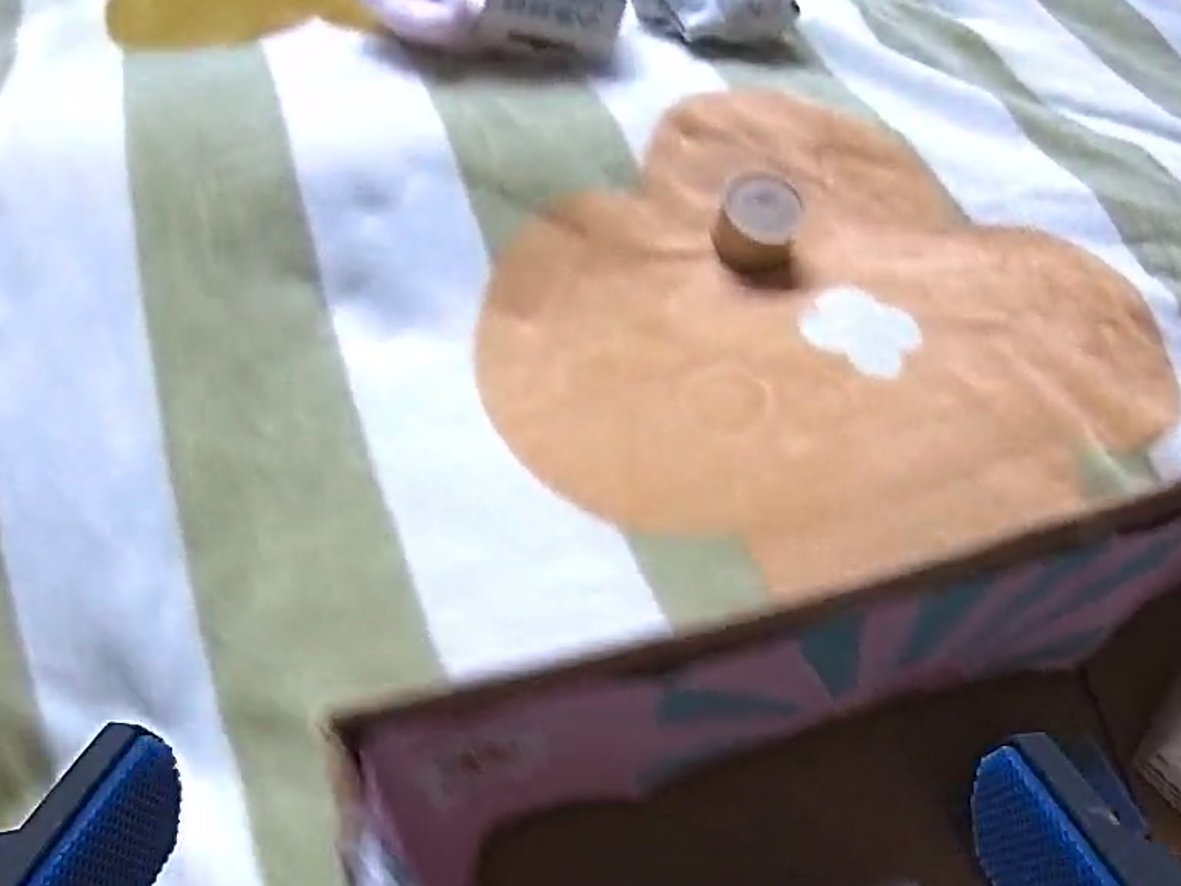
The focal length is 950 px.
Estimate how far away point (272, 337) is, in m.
0.343
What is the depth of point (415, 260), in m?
0.368
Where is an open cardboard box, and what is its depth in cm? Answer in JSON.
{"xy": [886, 648], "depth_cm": 21.9}
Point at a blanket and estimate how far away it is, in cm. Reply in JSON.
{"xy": [116, 328], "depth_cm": 32.4}
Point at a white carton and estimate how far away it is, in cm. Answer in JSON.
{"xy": [557, 11], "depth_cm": 40.4}
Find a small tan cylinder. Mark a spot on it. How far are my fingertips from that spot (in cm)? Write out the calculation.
Where the fingertips would meet: at (579, 716), depth ≈ 13.1 cm
Small tan cylinder: at (761, 223), depth ≈ 36.1 cm
Forward = object depth - fingertip depth = 36.1 - 13.1 = 23.0 cm
Right of the fingertips ≈ 7.1 cm
Down from the fingertips ≈ -13.1 cm
Total distance = sqrt(forward^2 + right^2 + down^2) = sqrt(23.0^2 + 7.1^2 + (-13.1)^2) = 27.4 cm
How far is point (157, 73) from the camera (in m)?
0.399
